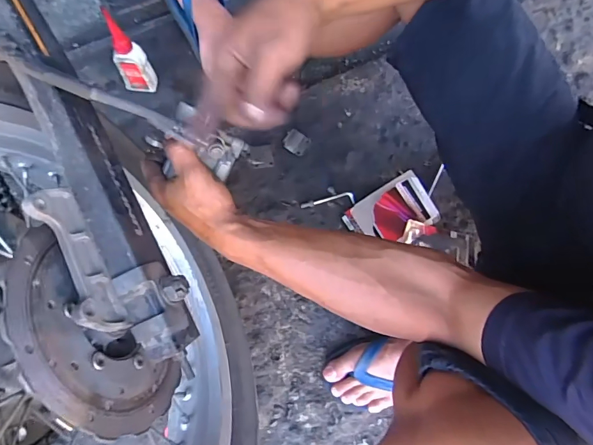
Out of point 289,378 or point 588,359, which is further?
point 289,378

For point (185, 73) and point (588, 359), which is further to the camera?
point (185, 73)

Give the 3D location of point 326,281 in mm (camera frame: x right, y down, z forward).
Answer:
(28, 56, 379)

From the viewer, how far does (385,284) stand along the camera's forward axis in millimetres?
363

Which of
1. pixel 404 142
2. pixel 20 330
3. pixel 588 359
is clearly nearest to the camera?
pixel 588 359

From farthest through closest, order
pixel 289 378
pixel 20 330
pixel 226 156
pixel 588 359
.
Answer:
pixel 289 378, pixel 226 156, pixel 20 330, pixel 588 359

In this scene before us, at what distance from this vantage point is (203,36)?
2.467ft

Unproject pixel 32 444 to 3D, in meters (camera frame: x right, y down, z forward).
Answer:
(-0.261, 0.220, 0.395)

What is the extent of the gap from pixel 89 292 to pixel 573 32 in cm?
101.6

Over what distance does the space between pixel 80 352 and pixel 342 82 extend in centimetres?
65.4

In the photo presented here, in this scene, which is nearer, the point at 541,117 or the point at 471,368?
the point at 471,368

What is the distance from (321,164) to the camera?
753mm

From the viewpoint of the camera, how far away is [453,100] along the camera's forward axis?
53.2 centimetres

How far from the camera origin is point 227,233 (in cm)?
39.7

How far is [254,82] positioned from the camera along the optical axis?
321 millimetres

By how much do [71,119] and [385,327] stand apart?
1.110ft

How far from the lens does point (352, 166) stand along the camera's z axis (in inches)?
29.50

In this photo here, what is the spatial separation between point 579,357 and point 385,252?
169 mm

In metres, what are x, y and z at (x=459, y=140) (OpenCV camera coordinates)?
(0.219, -0.110, 0.538)

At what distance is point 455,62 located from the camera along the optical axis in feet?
1.712

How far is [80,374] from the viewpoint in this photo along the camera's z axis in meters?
0.322

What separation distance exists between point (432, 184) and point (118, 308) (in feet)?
1.882

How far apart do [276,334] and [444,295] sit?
0.382 metres
